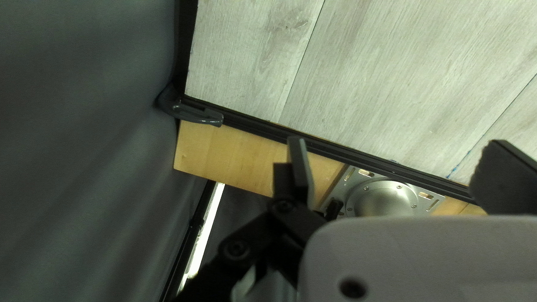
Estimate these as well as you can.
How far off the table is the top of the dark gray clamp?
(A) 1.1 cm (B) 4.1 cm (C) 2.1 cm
(B) 4.1 cm
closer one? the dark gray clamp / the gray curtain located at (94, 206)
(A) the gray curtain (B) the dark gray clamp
(A) the gray curtain
